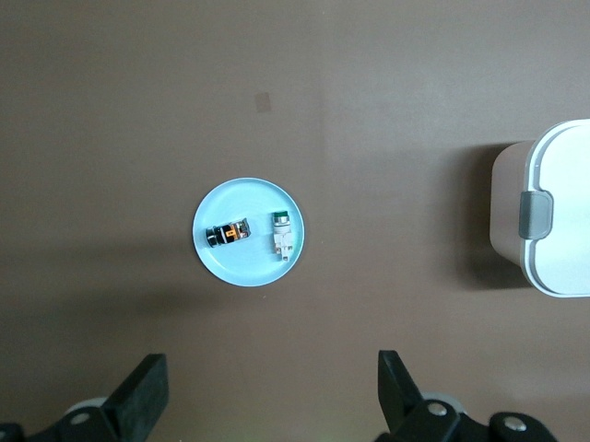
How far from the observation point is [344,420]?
0.674 metres

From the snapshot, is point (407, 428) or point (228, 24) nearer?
point (407, 428)

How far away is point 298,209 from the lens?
1.957 ft

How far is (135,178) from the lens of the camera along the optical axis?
0.592 metres

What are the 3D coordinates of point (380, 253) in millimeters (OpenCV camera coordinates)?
(144, 50, 625)

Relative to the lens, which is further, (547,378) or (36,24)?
(547,378)

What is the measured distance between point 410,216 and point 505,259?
0.191 metres

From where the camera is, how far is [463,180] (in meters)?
0.607

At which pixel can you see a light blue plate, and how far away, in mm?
[250, 265], 615 mm

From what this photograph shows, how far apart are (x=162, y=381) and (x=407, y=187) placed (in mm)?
537

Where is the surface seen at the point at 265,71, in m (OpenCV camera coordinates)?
(-0.053, -0.247, 0.570)

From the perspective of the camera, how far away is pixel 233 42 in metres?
0.562

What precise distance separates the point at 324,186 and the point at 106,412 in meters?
0.519

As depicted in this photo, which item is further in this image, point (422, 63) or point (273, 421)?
point (273, 421)

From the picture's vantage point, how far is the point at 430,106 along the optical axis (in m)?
0.586

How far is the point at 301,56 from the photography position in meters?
0.568

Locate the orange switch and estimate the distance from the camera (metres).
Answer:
(229, 235), 0.580 metres

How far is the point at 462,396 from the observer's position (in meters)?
0.672

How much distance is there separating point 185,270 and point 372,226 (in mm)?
333

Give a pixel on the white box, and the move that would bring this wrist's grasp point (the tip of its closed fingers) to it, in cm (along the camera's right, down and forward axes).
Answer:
[558,222], offset (35.3, -6.6, 30.1)
